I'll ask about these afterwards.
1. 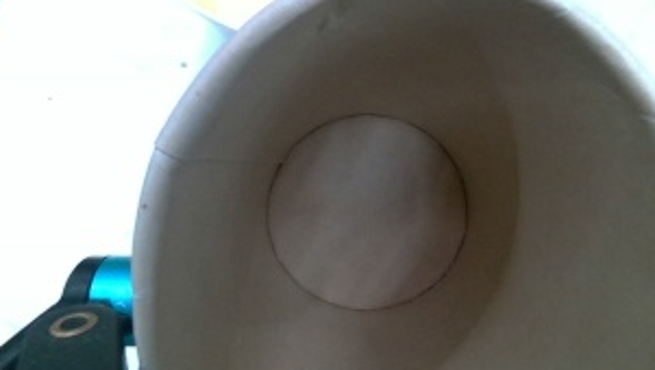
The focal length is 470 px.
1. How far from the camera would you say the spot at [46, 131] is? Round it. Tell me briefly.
Around 41 centimeters.
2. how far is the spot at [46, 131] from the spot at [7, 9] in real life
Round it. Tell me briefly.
Just about 11 centimeters.
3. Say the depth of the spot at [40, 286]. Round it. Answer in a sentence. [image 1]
That's 41 centimeters.
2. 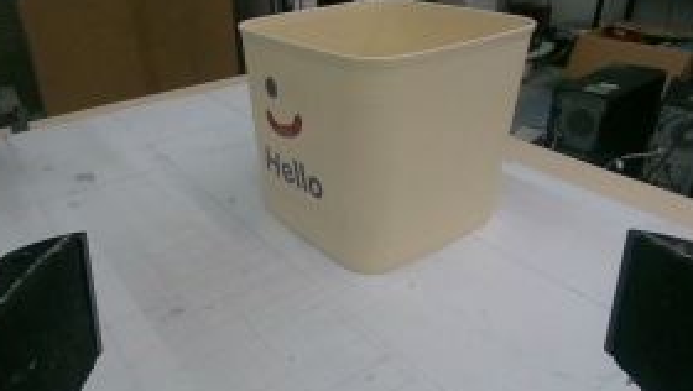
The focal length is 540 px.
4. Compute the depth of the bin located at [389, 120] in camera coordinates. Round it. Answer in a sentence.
It's 31 centimeters away.
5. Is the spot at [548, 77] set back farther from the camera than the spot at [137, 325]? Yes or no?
Yes.
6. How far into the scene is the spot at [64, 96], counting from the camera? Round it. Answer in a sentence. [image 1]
I'd estimate 40 centimeters.
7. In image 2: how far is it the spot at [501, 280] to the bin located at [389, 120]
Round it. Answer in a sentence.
They're about 13 centimeters apart.
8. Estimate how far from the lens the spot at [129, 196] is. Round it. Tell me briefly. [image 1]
39 centimeters, roughly.
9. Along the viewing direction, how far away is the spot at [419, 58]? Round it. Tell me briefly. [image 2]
Looks like 30 centimeters.
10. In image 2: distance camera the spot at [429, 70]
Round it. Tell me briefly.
Roughly 31 centimeters.
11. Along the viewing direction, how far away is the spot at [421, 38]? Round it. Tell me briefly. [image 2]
44 centimeters from the camera.
